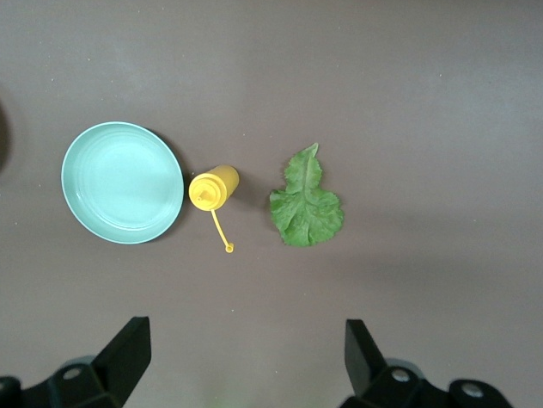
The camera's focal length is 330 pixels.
**Question:** What's the 3D distance the spot at (32,374) to the leaf near (305,208)? [cm] Format: JSON
**Answer:** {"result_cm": 62.3}

